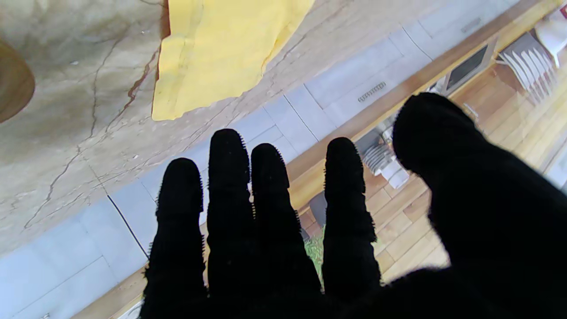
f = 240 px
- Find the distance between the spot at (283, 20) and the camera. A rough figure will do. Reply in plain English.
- Looking through the camera, the spot at (283, 20) is about 23 centimetres away.
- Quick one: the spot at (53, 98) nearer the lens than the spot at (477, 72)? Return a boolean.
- True
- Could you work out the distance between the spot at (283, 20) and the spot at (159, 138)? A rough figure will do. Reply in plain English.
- The spot at (283, 20) and the spot at (159, 138) are 20 centimetres apart.
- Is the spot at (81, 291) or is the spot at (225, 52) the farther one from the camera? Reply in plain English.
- Depth comparison of the spot at (81, 291) and the spot at (225, 52): the farther is the spot at (81, 291).
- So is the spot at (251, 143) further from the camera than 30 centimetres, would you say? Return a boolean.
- True
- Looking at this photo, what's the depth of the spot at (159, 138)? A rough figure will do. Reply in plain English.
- The camera is separated from the spot at (159, 138) by 30 centimetres.
